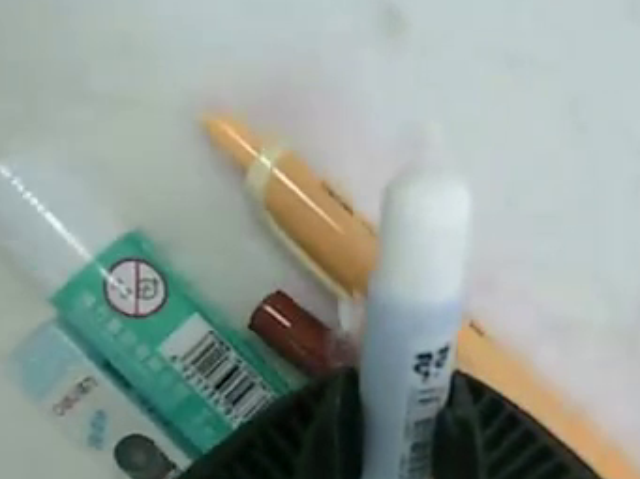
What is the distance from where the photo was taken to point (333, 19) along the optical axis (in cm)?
16.3

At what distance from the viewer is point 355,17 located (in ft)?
0.530

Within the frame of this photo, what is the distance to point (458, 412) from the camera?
12.6 cm

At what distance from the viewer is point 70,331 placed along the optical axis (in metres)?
0.165

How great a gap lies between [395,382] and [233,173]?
6.0 centimetres

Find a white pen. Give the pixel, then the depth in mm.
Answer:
(417, 303), 128 mm

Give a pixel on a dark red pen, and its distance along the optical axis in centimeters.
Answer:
(291,329), 16.9 centimeters

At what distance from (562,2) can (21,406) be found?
14.0 centimetres

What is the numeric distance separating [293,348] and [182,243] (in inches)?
1.24

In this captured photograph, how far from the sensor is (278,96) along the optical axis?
0.550 feet

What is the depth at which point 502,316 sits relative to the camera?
6.51 inches

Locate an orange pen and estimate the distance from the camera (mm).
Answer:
(582,423), 165 mm

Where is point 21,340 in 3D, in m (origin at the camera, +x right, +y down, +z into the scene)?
(-0.062, 0.022, 0.188)

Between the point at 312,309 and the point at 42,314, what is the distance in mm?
58

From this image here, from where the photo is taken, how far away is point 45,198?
0.166 metres

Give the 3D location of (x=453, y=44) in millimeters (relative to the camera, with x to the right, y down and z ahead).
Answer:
(25, -36, 158)

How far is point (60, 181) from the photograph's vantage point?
0.170 m

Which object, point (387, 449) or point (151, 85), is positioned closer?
point (387, 449)
